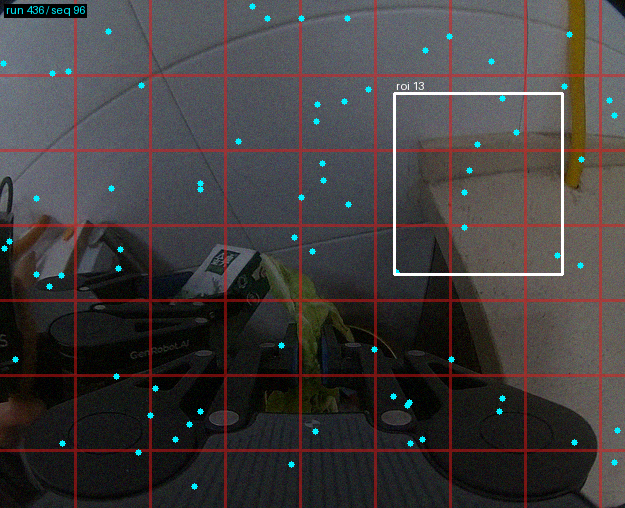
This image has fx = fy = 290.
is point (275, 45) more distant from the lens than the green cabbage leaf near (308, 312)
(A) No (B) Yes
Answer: (B)
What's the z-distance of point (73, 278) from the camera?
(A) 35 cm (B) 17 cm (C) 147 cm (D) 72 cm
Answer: (B)
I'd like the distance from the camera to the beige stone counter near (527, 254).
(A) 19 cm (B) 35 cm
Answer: (A)
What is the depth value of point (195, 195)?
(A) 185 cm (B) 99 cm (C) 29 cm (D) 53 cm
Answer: (C)
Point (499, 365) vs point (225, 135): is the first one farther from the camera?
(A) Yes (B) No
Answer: (B)
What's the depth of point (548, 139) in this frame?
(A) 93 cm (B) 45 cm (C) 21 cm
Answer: (C)
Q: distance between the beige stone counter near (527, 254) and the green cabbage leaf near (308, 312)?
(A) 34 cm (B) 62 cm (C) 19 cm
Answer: (C)
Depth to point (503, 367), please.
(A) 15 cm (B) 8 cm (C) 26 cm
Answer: (A)
